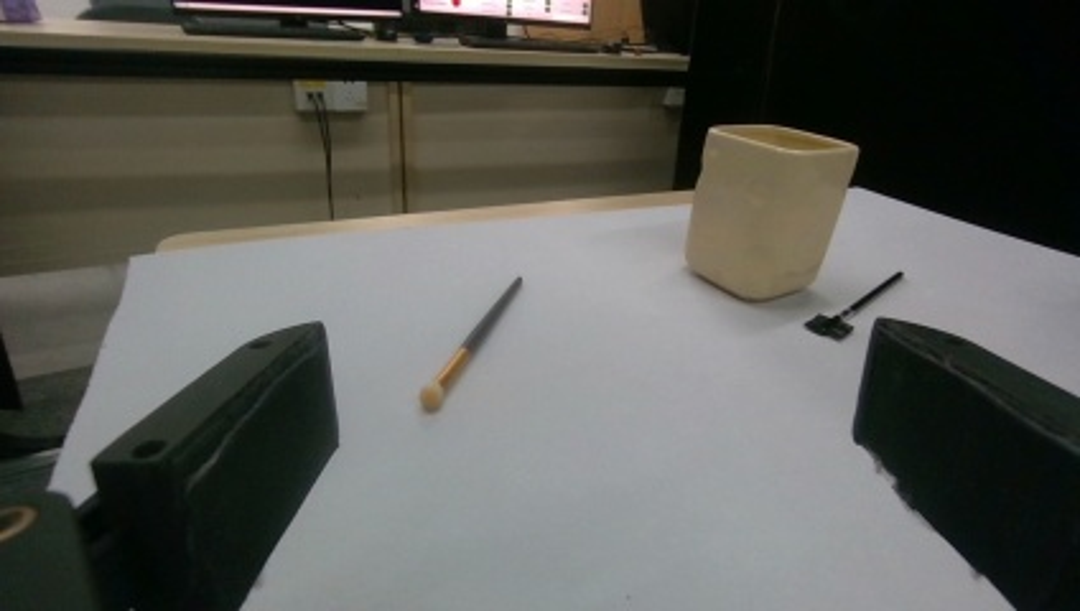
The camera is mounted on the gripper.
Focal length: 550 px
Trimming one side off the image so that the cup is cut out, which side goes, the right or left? Right
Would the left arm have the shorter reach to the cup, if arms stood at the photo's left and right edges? No
